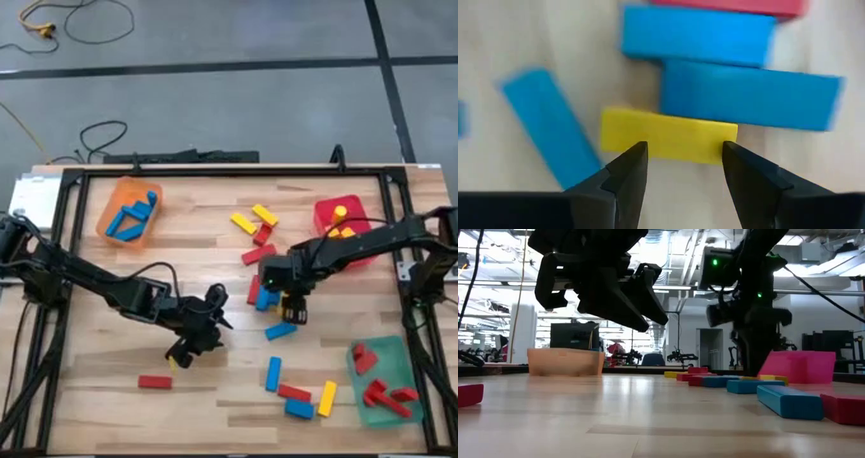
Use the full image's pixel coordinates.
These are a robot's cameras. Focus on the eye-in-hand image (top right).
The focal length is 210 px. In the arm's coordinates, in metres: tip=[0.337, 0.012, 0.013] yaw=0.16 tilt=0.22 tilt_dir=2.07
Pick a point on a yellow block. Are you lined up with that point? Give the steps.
Yellow block: at (668, 134)
Where the gripper would land: (684, 148)
Error right in the picture ≈ -0.009 m
Error up in the picture ≈ 0.008 m
Picture right, in the arm's axes = (cos(yaw), sin(yaw)) = (cos(0.16), sin(0.16)) = (0.987, 0.159)
Picture up, in the arm's axes = (-sin(yaw), cos(yaw)) = (-0.159, 0.987)
Move = error right × picture right + error up × picture up = -0.009 × (0.987, 0.159) + 0.008 × (-0.159, 0.987) = (-0.010, 0.006) m
Goal = tip + move = (0.337, 0.012) + (-0.010, 0.006) = (0.327, 0.018) m
Length of the move = √((-0.010)² + 0.006²) = 0.012 m
Lined up (within 0.02 m)? 0.012 < 0.02, so yes
